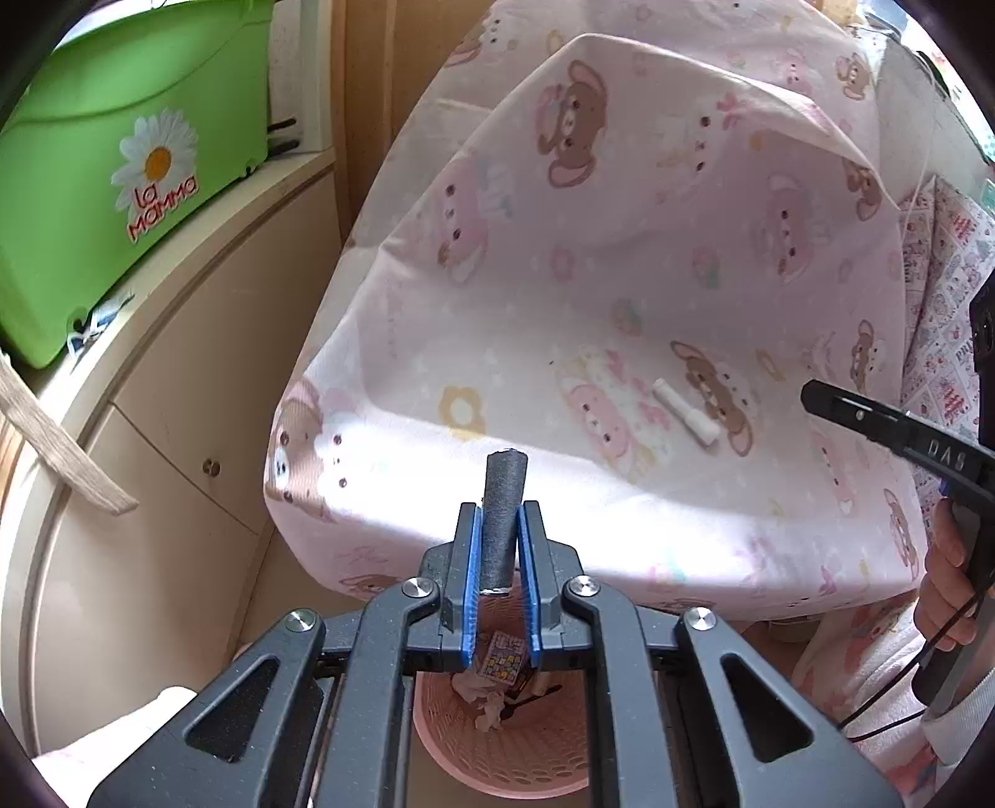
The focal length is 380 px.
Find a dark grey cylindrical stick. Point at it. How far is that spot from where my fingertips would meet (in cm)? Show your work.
Where the fingertips would meet: pixel (494, 514), depth ≈ 13.1 cm
Dark grey cylindrical stick: pixel (505, 467), depth ≈ 12.9 cm
Forward = object depth − fingertip depth = 12.9 − 13.1 = -0.2 cm
Right of the fingertips ≈ 0.4 cm
Down from the fingertips ≈ -1.7 cm
Total distance = √(forward² + right² + down²) = √((-0.2)² + 0.4² + (-1.7)²) = 1.8 cm
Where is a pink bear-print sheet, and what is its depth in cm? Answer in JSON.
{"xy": [585, 220], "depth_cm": 24.0}
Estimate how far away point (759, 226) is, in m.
0.211
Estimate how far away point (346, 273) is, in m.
0.263
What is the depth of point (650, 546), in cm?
17.1
